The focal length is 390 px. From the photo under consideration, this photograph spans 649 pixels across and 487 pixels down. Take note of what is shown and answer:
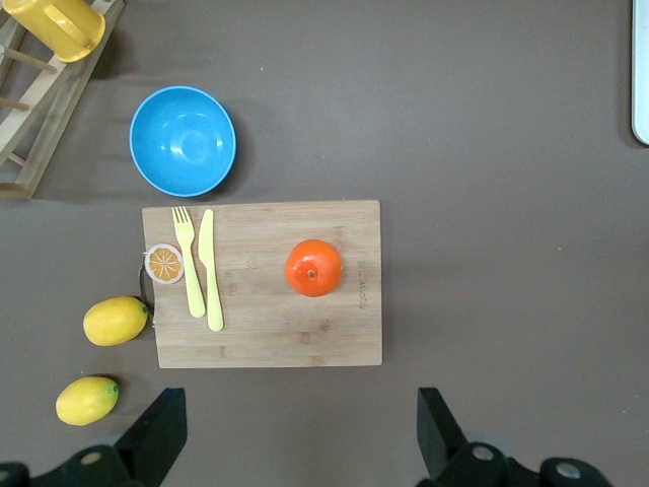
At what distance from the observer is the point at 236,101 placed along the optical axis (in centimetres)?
52.9

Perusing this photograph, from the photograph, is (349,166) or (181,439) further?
(349,166)

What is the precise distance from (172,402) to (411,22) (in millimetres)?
533

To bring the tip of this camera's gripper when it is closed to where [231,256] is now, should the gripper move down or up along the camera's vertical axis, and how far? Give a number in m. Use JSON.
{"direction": "up", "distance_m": 0.051}

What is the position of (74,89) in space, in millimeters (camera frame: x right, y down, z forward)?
(-336, -210, 517)

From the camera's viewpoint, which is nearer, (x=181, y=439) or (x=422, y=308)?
(x=181, y=439)

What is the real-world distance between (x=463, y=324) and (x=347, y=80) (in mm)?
376

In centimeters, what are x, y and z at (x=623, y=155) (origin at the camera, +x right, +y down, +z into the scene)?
(39.8, -12.4, 52.5)

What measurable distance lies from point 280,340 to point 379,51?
41.7 cm

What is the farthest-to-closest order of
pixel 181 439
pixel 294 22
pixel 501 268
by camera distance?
pixel 501 268
pixel 294 22
pixel 181 439

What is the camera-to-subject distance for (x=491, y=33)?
0.507 metres

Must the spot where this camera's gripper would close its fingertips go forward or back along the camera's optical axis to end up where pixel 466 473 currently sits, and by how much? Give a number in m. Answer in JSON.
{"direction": "back", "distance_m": 0.068}

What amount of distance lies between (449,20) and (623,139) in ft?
0.922

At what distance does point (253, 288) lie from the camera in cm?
55.2

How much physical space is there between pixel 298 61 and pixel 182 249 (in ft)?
0.975

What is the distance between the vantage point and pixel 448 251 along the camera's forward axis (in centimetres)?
55.0

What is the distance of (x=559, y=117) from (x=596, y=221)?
6.02 inches

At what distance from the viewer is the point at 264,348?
0.566 metres

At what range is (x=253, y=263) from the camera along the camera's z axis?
0.546 meters

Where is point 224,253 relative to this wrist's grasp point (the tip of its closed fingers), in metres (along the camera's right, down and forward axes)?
(-0.133, -0.055, 0.381)

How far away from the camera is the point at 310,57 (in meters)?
0.518

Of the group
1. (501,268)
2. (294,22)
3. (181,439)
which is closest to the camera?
(181,439)

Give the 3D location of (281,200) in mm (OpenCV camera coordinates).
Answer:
(-64, -66, 547)

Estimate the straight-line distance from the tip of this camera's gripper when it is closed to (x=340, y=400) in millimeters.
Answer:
457

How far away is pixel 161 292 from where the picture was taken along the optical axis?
55.6cm

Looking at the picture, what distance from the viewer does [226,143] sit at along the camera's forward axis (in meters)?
0.515

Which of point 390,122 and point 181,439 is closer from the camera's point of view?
point 181,439
